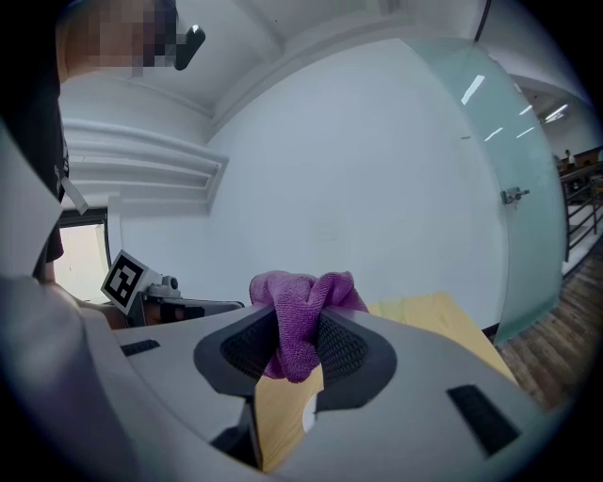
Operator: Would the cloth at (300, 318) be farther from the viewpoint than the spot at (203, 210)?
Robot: Nope
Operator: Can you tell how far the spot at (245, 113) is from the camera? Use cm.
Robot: I'd say 111 cm.
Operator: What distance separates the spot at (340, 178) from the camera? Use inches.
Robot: 33 in.
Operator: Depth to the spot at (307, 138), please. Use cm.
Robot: Approximately 89 cm.
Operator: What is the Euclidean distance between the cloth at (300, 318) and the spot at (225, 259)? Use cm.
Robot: I get 157 cm.
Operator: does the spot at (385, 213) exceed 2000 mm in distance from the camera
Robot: Nope
